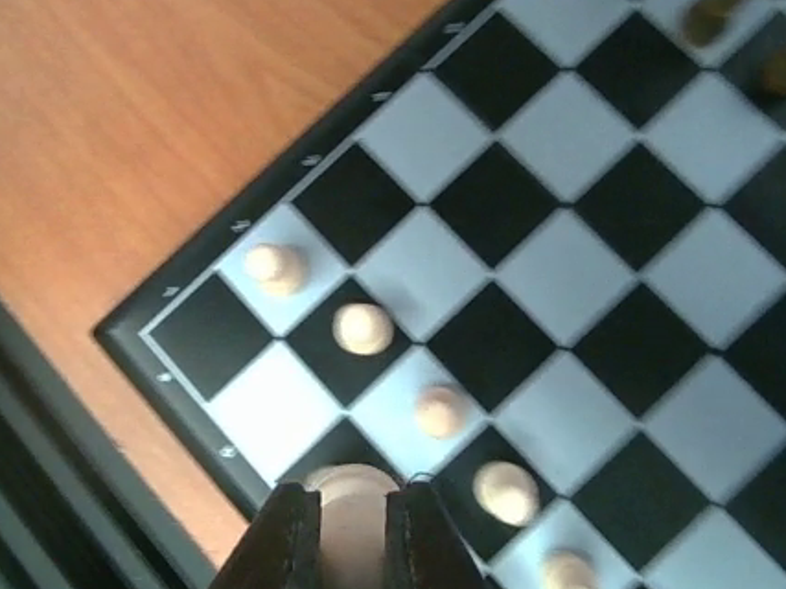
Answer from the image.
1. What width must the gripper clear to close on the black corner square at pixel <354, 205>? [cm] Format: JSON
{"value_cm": 2.9}
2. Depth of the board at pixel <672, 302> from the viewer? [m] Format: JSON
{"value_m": 0.221}
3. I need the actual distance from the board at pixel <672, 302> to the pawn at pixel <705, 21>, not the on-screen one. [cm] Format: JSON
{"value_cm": 9.0}
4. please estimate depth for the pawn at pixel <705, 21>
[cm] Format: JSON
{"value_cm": 22.5}
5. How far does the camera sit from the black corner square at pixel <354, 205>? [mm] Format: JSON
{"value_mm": 235}
